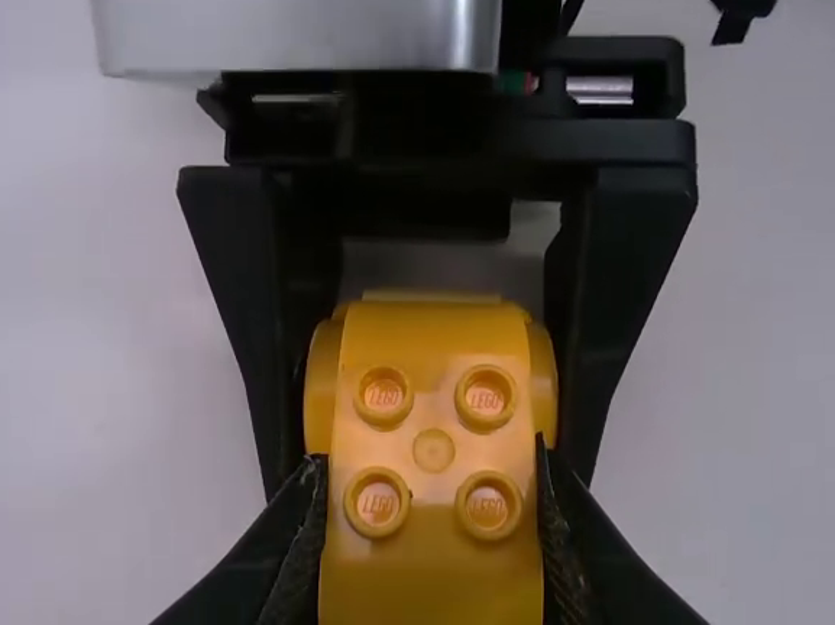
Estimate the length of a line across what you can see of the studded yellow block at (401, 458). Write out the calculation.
Real size ≈ 3.3 cm
Edges: (327, 458), (536, 458)
Apparent size = 536 − 327 = 209 px
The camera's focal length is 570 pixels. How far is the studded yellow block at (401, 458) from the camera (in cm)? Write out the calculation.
Depth = focal length × real size ÷ apparent size = 570 × 3.3 ÷ 209 = 9.0 cm
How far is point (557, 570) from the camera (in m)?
0.07
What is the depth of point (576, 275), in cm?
10.7
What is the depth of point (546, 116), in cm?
10.4
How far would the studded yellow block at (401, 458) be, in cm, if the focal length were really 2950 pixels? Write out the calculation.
Depth = focal length × real size ÷ apparent size = 2950 × 3.3 ÷ 209 = 46.6 cm
